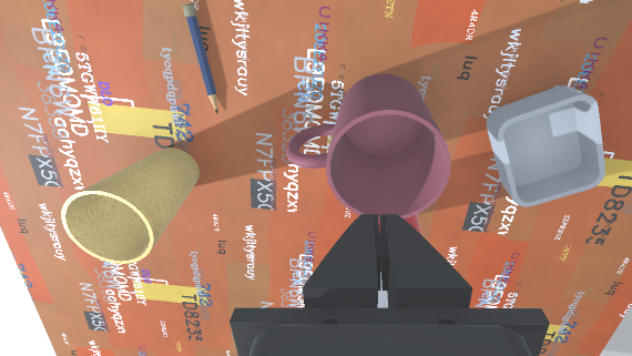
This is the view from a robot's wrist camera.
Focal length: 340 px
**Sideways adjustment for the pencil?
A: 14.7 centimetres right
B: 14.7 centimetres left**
B

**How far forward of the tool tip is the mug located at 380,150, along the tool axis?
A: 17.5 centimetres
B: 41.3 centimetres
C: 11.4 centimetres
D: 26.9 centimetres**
A

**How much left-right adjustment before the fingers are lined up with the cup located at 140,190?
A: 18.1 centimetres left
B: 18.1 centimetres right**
A

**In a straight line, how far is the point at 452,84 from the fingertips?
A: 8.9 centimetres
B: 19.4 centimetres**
B

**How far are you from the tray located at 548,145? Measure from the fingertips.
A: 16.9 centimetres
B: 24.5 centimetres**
B

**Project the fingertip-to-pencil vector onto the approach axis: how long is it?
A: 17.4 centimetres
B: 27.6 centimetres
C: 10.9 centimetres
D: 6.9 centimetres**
A

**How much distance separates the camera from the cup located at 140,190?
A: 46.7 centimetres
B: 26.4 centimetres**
B

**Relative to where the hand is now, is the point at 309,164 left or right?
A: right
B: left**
B

